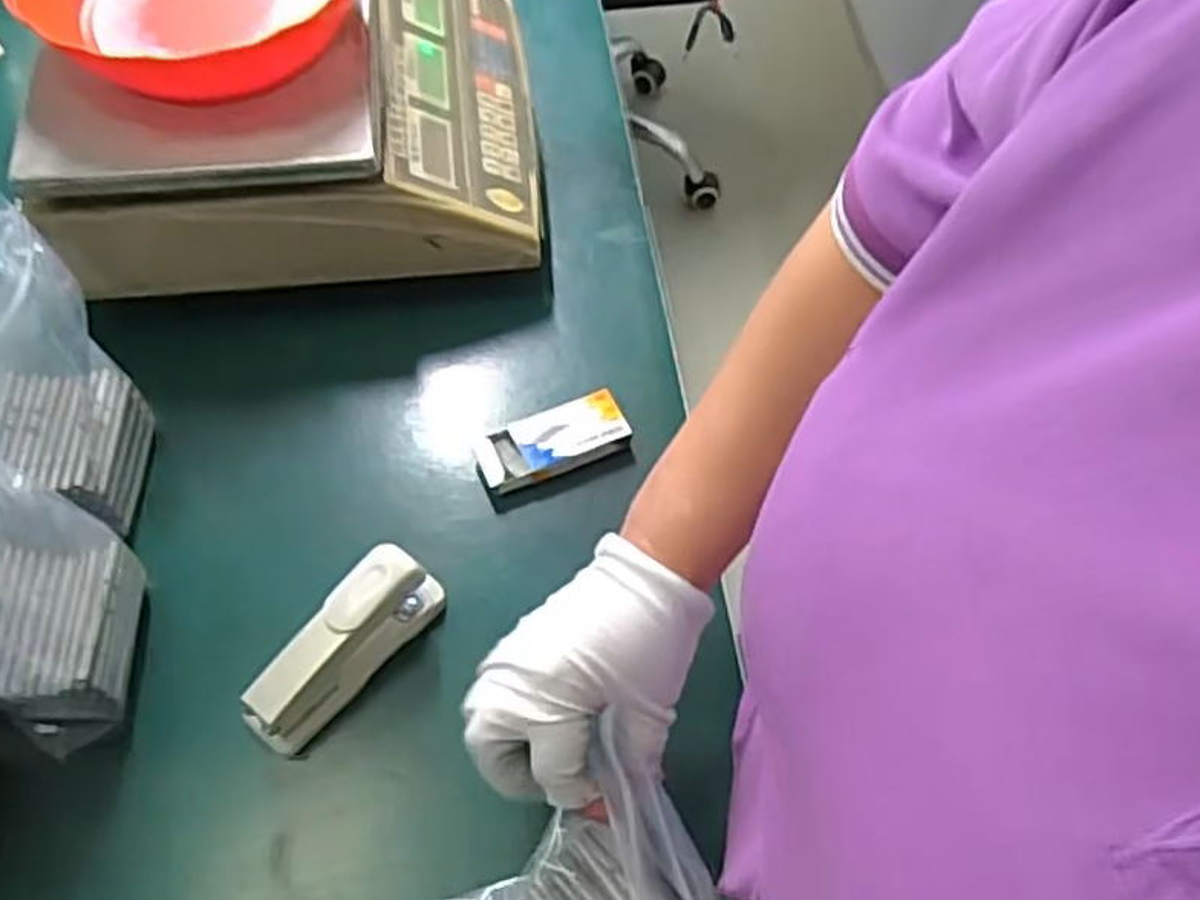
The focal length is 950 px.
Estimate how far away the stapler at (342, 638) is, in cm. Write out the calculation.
Endpoints: (424, 567), (256, 736)
Physical span ≈ 12.8 cm
Span in the image = √((424 − 256)² + (736 − 567)²) = 238 px
Distance from the camera = focal length × physical span / span in the image = 950 × 12.8 / 238 = 51.1 cm
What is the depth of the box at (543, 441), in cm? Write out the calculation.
Endpoints: (478, 473), (625, 416)
Physical span ≈ 9.8 cm
Span in the image = √((625 − 478)² + (473 − 416)²) = 158 px
Distance from the camera = focal length × physical span / span in the image = 950 × 9.8 / 158 = 58.9 cm
